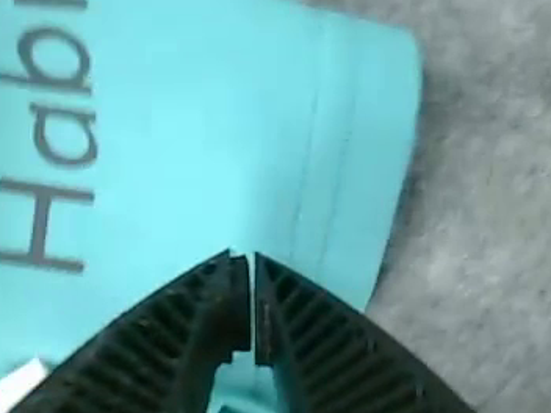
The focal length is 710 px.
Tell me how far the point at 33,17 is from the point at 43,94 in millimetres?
14

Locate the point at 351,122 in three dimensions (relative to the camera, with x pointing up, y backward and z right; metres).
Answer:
(0.017, -0.139, 0.015)

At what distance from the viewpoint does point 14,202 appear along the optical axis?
14.5cm

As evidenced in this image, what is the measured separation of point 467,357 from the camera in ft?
0.543

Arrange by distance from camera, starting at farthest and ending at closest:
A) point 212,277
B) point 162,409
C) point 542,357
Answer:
point 542,357 → point 212,277 → point 162,409

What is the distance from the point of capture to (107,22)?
133 millimetres

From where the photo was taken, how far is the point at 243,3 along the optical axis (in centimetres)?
13.2

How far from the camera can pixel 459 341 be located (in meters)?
0.164

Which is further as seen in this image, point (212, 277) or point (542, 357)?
point (542, 357)

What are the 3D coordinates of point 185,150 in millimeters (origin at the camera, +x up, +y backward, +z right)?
(11, -140, -18)

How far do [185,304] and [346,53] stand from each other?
5.7 centimetres

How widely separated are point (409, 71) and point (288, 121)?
2.5 cm

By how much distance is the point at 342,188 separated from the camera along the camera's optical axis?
0.467ft

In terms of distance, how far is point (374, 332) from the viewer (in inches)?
4.30

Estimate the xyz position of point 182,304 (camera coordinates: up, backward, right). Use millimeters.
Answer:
(-16, -116, -15)

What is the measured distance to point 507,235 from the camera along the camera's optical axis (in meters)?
0.156

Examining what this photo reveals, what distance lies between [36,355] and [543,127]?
0.117 meters

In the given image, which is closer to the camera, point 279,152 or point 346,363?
point 346,363

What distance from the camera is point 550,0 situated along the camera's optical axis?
5.54 inches

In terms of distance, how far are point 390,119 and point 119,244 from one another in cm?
6.0

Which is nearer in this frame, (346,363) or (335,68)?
(346,363)

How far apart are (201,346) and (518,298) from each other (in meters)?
0.083

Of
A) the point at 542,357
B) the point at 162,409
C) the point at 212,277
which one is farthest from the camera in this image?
the point at 542,357
